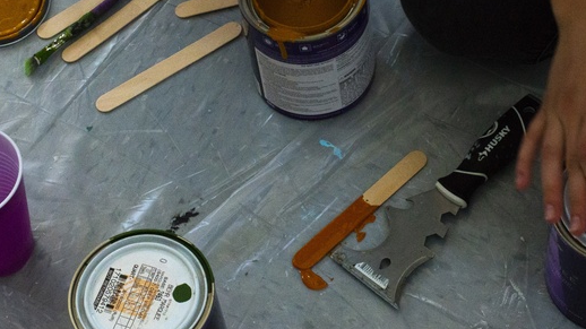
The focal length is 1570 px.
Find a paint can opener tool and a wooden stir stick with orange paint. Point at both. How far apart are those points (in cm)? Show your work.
Paint can opener tool: at (434, 205), depth: about 126.4 cm
Wooden stir stick with orange paint: at (354, 217), depth: about 126.6 cm
Offset across the image: about 6.5 cm
Depth offset = 126.6 - 126.4 = 0.2 cm
Distance = sqrt(offset across the image^2 + depth offset^2) = sqrt(6.5^2 + 0.2^2) = 6.5 cm
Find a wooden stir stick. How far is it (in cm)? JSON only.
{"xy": [167, 67], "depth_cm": 134.8}
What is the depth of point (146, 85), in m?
1.339
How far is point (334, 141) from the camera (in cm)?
131.2
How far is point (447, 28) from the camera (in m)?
1.300
